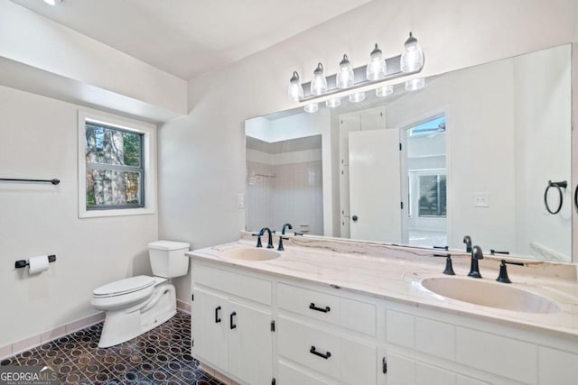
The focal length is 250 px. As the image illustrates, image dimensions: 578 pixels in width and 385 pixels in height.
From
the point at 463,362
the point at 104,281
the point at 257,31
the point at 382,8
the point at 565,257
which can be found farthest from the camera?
the point at 104,281

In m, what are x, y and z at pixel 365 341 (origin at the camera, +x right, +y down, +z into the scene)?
(0.33, 0.64, 1.08)

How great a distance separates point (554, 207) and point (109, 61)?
10.0 feet

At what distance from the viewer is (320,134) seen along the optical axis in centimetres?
192

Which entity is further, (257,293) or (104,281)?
(104,281)

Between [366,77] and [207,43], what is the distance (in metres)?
1.32

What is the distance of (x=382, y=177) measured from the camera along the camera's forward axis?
66.5 inches

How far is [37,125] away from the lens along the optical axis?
2078mm

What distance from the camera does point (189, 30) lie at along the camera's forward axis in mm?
1873

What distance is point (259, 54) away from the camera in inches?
84.1

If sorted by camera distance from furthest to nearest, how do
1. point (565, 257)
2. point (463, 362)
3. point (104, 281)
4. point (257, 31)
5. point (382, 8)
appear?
point (104, 281) → point (257, 31) → point (382, 8) → point (565, 257) → point (463, 362)

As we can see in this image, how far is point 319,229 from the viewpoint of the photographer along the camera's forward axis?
1.91 meters

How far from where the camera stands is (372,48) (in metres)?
1.61

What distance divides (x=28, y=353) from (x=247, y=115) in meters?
2.54

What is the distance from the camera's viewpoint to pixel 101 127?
261 centimetres

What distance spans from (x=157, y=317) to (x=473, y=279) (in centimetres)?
255

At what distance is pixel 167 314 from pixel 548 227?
295cm

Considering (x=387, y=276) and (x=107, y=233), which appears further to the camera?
(x=107, y=233)

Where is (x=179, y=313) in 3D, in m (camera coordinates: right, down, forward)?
(-1.14, 1.26, 2.62)

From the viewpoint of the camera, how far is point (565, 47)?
1.15 m

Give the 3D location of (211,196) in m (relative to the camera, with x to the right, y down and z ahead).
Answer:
(-0.75, 0.04, 2.46)

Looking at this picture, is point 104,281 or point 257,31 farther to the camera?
point 104,281

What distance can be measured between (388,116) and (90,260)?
2.87 metres
